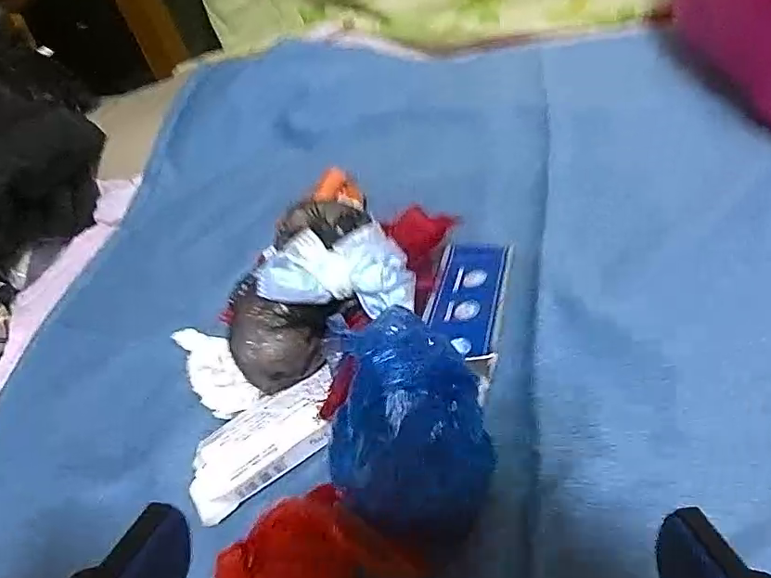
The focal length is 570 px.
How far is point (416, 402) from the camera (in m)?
0.196
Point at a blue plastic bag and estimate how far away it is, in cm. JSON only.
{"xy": [410, 430], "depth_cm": 19.7}
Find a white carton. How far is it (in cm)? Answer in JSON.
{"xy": [262, 453], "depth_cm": 28.6}
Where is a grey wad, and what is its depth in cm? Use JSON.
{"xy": [276, 341], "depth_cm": 29.1}
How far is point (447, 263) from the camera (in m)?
0.288
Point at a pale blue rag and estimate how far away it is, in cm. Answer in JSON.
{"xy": [340, 272], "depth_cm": 27.3}
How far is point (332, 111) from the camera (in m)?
0.605
